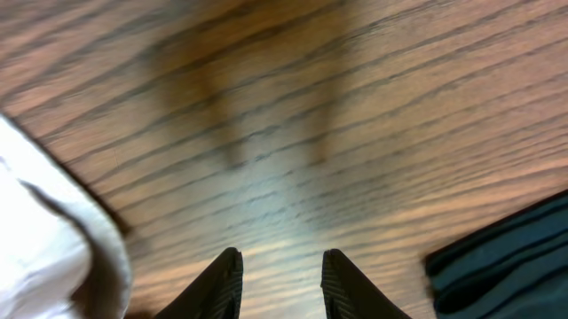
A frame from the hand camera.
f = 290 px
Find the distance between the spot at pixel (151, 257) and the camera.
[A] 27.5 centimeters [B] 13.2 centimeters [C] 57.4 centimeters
[B]
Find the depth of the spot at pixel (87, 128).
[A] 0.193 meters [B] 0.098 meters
[B]
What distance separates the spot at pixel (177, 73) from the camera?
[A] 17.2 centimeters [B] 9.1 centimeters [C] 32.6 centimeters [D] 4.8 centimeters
[B]
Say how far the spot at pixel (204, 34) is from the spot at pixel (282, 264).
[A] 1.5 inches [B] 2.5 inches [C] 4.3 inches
[C]
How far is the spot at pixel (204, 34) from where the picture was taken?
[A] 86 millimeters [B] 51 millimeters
[A]
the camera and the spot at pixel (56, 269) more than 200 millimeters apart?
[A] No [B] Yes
[A]
